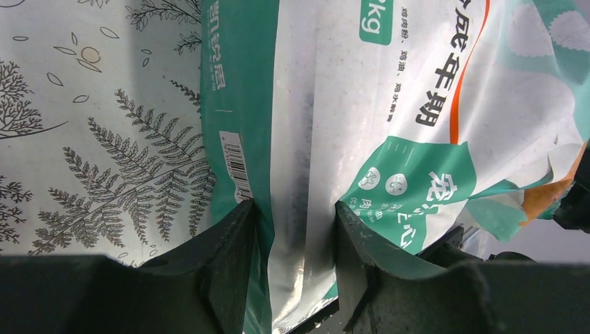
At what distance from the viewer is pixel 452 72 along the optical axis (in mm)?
142

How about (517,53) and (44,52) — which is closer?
(44,52)

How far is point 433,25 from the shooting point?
0.123 meters

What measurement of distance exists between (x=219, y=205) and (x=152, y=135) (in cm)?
5.6

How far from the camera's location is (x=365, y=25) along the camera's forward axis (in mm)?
106

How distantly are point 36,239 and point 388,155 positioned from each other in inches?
6.88

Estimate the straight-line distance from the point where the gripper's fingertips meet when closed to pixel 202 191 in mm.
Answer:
76

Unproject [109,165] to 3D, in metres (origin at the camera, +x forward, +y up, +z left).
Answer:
(0.157, 0.003, 0.099)

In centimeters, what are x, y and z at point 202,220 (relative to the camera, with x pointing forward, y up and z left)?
(20.1, -3.4, 6.3)

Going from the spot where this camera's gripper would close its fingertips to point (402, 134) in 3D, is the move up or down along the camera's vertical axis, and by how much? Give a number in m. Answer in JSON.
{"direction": "up", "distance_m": 0.036}

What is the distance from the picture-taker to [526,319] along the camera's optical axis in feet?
0.099

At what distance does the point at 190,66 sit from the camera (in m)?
0.174

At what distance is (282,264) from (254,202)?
2.9 cm

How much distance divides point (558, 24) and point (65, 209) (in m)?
0.305

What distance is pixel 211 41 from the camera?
0.448 ft

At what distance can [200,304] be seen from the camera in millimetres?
68

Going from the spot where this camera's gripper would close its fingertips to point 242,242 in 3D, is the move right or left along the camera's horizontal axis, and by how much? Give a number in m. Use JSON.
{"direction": "left", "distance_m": 0.019}

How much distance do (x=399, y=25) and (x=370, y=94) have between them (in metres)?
0.028

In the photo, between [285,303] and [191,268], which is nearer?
[191,268]

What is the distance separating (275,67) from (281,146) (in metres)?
0.028

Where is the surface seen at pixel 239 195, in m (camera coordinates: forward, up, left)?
(0.145, -0.012, 0.028)

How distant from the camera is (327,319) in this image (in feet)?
1.085

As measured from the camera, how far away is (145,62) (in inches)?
6.21

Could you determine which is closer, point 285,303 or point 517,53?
point 285,303

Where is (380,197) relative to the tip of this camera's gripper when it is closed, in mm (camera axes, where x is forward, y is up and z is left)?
(3, 5, -45)

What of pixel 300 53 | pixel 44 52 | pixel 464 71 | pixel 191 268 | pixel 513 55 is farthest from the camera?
pixel 513 55

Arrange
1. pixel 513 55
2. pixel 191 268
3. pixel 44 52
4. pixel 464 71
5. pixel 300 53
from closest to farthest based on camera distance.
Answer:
1. pixel 191 268
2. pixel 300 53
3. pixel 44 52
4. pixel 464 71
5. pixel 513 55
